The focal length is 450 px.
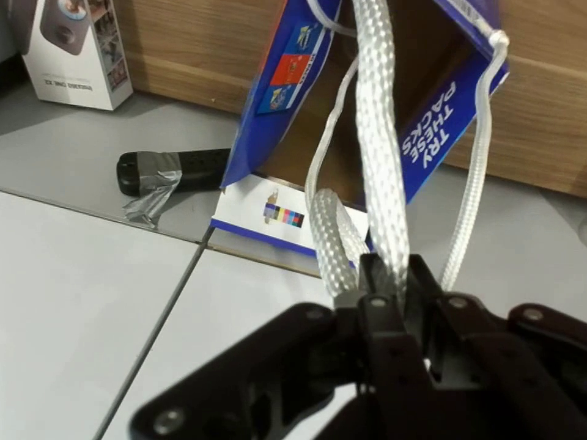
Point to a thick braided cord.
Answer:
(376, 123)

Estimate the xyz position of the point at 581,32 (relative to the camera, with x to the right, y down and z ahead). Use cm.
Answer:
(31.2, -20.4, 47.5)

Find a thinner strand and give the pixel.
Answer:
(476, 165)

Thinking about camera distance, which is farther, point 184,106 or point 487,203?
point 184,106

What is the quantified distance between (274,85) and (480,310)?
287mm

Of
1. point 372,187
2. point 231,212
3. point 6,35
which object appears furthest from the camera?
point 6,35

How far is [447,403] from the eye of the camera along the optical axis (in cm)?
8.8

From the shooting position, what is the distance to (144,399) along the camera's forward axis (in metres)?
0.36

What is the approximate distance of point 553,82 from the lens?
1.702ft

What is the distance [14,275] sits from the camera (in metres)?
0.43

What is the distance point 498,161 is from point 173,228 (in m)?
0.44

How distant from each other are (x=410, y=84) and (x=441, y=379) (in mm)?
483

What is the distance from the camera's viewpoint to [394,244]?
15.5cm

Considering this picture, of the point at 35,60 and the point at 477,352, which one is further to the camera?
the point at 35,60

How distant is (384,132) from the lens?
15.7cm

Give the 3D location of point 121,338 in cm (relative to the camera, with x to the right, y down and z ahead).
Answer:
(-15.1, 10.4, 40.1)

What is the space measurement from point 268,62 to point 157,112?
1.225ft

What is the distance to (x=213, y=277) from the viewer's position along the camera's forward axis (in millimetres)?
462

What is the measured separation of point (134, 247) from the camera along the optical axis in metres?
0.48
